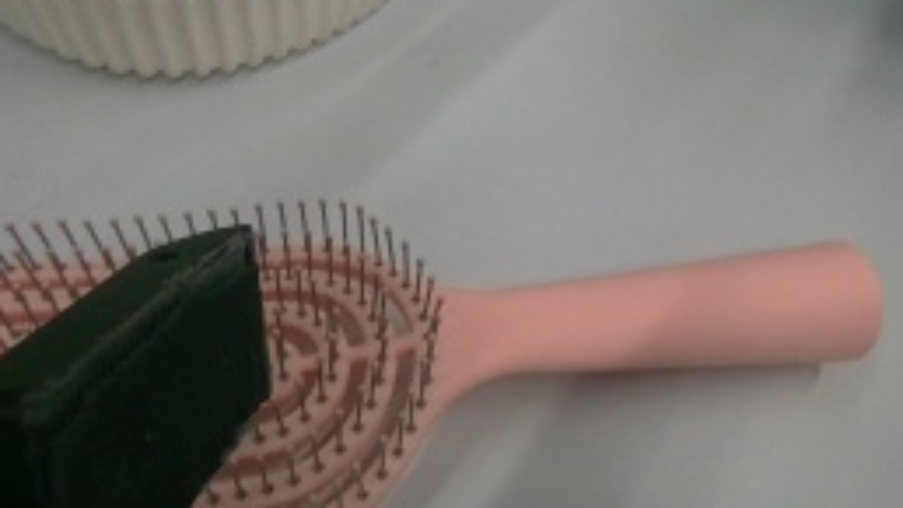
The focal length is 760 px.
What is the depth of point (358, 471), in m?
0.155
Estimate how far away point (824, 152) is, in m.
0.255
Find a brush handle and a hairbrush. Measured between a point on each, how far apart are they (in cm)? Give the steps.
Brush handle: at (782, 306), depth ≈ 17.9 cm
Hairbrush: at (390, 341), depth ≈ 16.6 cm
Difference in the image plane ≈ 9.0 cm
Depth difference = 17.9 - 16.6 = 1.3 cm
Total distance = √(difference in the image plane² + depth difference²) = √(9.0² + 1.3²) = 9.1 cm
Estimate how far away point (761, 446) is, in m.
0.186
